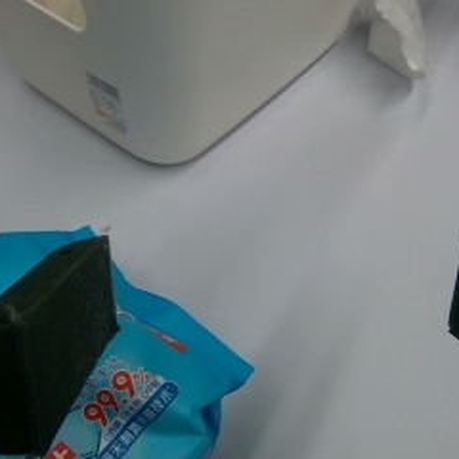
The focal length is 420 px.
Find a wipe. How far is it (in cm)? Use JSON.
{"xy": [394, 33], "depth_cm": 32.4}
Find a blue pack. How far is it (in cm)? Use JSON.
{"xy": [157, 381], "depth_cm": 14.0}
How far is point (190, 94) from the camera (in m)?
0.224
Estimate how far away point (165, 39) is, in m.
0.190
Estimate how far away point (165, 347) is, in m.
0.153
